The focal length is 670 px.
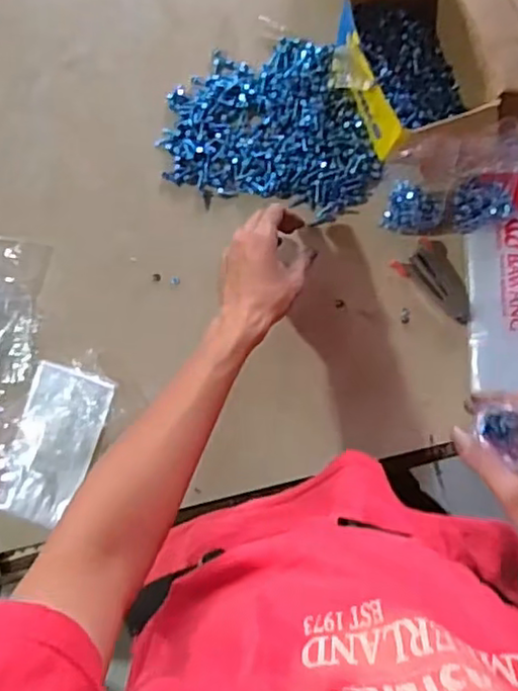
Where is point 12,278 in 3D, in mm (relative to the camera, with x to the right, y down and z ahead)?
(-259, -72, 682)

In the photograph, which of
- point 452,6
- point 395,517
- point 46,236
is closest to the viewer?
point 395,517

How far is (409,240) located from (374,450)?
0.712 ft

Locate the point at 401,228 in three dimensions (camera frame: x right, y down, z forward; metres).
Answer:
(0.145, -0.123, 0.684)

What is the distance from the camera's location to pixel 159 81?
2.242 ft

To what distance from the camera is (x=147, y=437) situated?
466mm

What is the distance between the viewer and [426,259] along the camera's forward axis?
2.241 feet

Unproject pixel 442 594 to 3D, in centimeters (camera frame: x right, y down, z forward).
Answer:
(10.3, 13.9, 39.4)

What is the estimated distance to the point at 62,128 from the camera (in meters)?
0.677

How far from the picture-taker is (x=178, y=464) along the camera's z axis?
0.473 metres

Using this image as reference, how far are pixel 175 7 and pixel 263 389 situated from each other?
41.6 cm

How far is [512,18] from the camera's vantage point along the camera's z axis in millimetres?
633

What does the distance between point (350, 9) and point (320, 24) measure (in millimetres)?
87

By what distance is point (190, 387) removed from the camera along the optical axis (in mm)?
495

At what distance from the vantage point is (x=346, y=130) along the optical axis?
0.681 metres

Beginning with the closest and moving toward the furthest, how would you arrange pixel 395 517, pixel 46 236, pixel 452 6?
pixel 395 517 → pixel 452 6 → pixel 46 236

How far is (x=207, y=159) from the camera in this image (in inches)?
26.94

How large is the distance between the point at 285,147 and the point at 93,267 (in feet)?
0.774

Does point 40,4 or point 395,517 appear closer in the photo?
point 395,517

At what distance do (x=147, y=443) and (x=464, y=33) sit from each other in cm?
48.0

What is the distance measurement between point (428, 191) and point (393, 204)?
3.6 centimetres

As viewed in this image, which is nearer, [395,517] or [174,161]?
[395,517]
